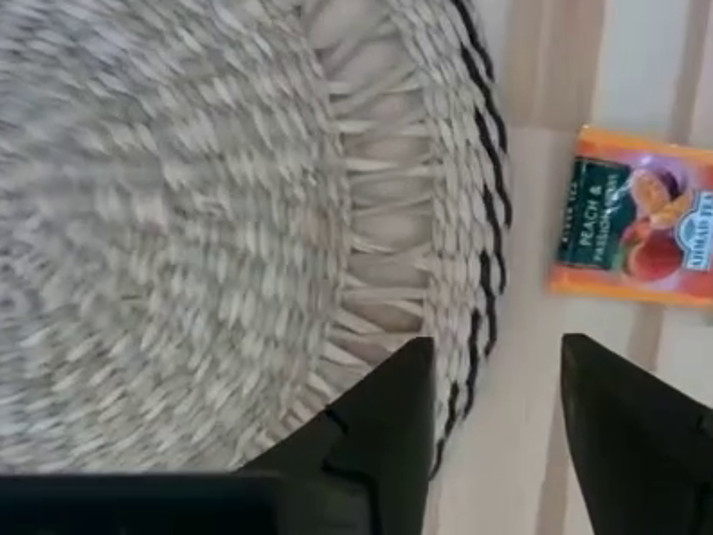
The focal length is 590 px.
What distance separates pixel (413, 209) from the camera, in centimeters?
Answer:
The depth is 21.6 centimeters.
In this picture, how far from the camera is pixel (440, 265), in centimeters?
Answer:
It's roughly 21.8 centimeters from the lens.
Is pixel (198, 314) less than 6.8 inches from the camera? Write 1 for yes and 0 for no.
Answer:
0
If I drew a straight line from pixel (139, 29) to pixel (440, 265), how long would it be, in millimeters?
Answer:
131 millimeters or so.
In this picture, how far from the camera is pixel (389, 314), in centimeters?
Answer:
Somewhere near 22.2 centimeters.
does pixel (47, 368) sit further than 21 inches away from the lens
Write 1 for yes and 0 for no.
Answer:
0
